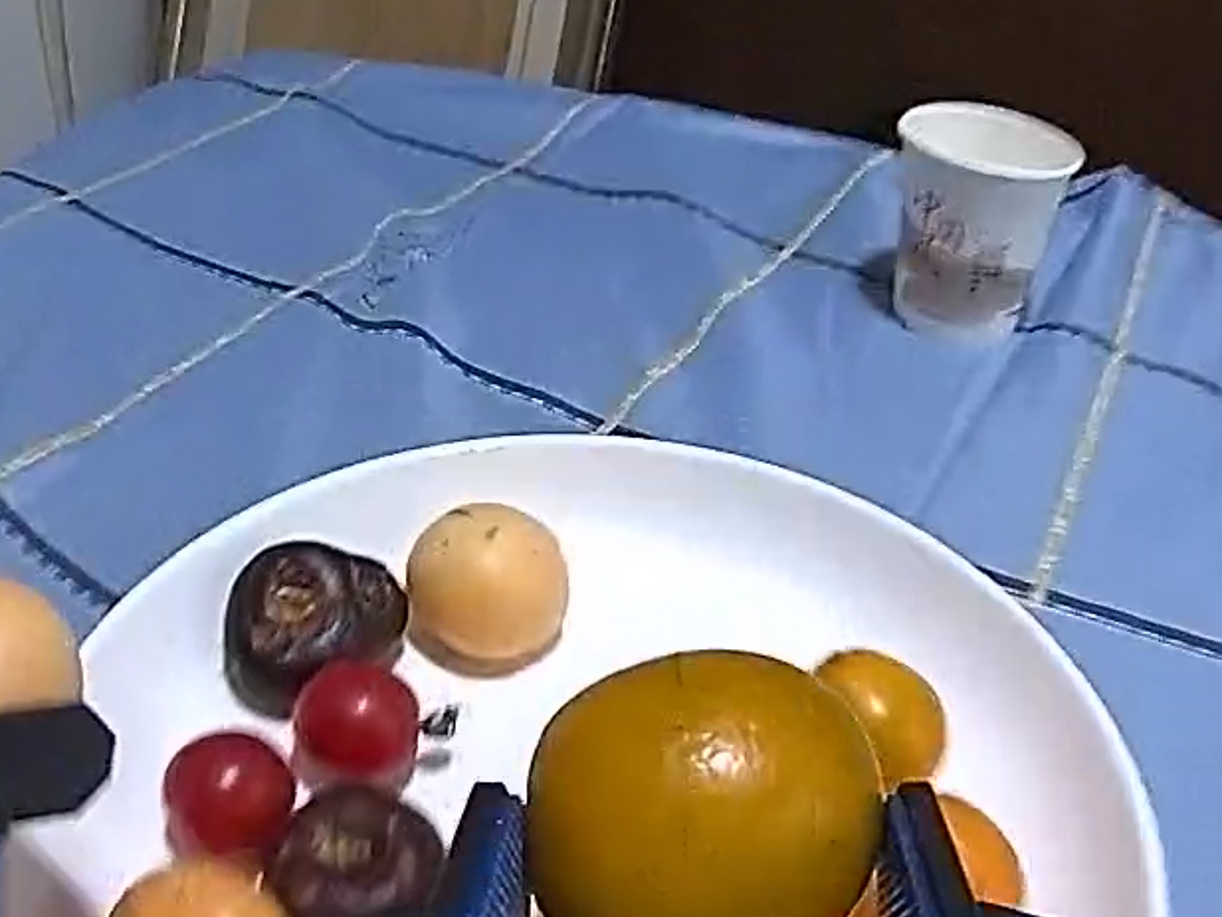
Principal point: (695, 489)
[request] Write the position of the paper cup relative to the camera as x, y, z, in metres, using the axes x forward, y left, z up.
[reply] 0.437, -0.101, 0.125
